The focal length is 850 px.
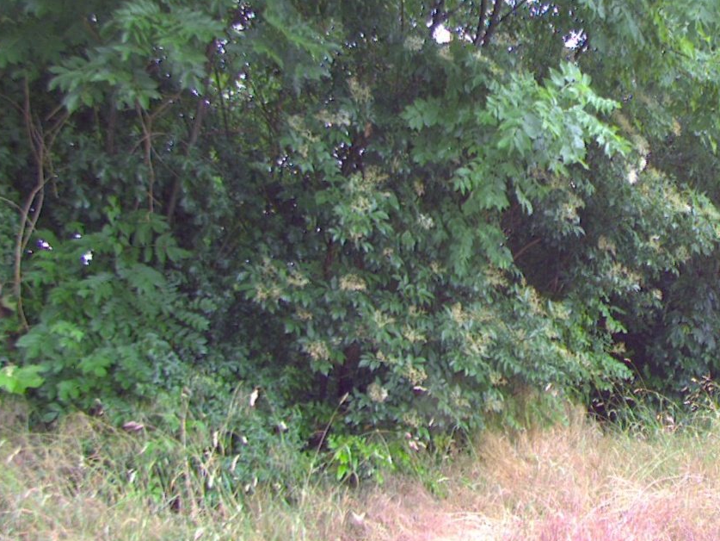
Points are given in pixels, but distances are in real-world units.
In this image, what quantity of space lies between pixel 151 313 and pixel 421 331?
4.89 ft

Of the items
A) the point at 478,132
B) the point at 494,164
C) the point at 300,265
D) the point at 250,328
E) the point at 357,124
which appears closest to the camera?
the point at 494,164

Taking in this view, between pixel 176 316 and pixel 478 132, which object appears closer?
pixel 478 132

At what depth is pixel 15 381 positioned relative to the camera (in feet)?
14.4

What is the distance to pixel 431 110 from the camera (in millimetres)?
4460

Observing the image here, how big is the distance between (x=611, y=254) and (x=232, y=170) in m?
3.08

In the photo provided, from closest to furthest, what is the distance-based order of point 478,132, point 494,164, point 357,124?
point 494,164 < point 478,132 < point 357,124

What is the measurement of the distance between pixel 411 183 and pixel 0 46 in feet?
6.66

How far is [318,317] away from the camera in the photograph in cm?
482

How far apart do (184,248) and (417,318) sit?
1533 millimetres

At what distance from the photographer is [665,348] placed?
8051 mm

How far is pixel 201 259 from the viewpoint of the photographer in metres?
4.88

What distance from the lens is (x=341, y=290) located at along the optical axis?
4.79 m

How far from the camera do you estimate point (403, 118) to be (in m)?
4.59

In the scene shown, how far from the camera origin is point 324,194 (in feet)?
15.1

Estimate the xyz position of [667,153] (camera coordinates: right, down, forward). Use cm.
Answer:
(279, -102, 750)

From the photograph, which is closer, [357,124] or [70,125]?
[357,124]

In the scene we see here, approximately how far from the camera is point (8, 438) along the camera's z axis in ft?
13.8

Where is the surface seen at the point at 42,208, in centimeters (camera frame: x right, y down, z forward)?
(-168, -31, 486)

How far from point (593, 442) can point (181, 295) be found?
3362 mm

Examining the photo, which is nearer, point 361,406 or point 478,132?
point 478,132

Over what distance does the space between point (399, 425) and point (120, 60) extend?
8.45 ft

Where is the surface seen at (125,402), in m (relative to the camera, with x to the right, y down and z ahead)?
(-1.19, 0.66, 4.54)
